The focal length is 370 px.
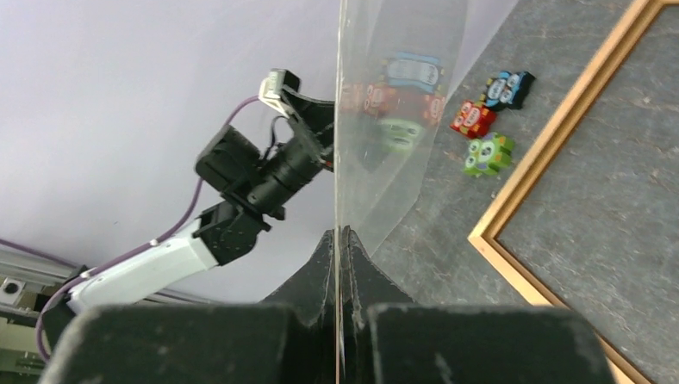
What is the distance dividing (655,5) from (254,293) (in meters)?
0.901

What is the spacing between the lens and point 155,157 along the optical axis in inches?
28.19

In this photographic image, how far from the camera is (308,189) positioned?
2.647 feet

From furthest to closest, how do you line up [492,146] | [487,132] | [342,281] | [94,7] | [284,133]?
[284,133], [94,7], [487,132], [492,146], [342,281]

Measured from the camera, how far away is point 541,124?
45.4cm

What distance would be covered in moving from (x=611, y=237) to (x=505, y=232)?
11.9cm

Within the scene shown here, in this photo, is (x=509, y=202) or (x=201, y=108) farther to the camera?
(x=201, y=108)

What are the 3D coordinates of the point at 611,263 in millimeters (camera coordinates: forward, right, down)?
(329, 245, 65)

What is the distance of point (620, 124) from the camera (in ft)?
1.204

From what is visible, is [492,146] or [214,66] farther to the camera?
[214,66]

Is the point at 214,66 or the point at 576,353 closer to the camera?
the point at 576,353

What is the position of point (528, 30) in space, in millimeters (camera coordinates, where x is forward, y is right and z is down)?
(535, 275, -235)

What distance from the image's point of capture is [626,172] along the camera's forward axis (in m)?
0.346

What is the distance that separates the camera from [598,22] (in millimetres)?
433

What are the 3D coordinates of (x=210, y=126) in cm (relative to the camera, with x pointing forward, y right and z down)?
(70.0, -24.1, -12.2)

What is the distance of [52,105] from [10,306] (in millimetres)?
447

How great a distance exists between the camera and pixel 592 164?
378mm

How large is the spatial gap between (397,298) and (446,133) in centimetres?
57.9

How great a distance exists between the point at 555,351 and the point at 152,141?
0.770 meters

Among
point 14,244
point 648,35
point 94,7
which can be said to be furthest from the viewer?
point 14,244

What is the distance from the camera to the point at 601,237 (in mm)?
345

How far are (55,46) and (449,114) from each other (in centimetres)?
64.9

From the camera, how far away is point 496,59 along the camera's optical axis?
1.883ft
